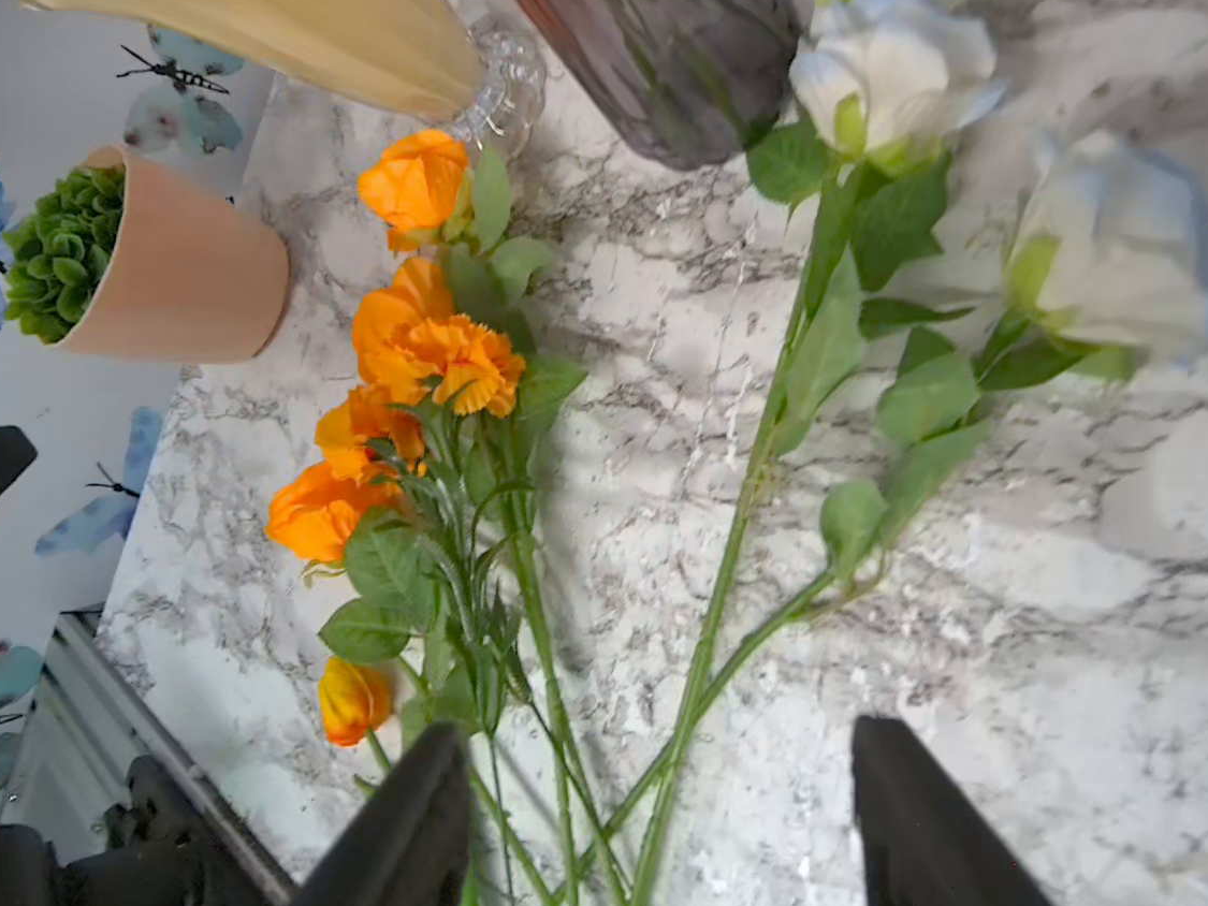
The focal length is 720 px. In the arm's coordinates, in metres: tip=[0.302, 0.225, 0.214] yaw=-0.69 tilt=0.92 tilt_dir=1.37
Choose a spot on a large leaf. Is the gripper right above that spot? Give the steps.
Large leaf: at (827, 355)
Going straight down, the gripper lands at: (944, 668)
Offset right in the image ~ -0.018 m
Offset up in the image ~ 0.099 m
Image right, in the arm's axes = (cos(yaw), sin(yaw)) = (cos(-0.69), sin(-0.69)) = (0.771, -0.637)
Image up, in the arm's axes = (-sin(yaw), cos(yaw)) = (0.637, 0.771)
Move = offset right * image right + offset up * image up = -0.018 * (0.771, -0.637) + 0.099 * (0.637, 0.771) = (0.049, 0.088) m
Goal = tip + move = (0.302, 0.225) + (0.049, 0.088) = (0.351, 0.313) m
Length of the move = sqrt(0.049**2 + 0.088**2) = 0.101 m
Lined up (within 0.02 m)? 0.101 >= 0.02, so no
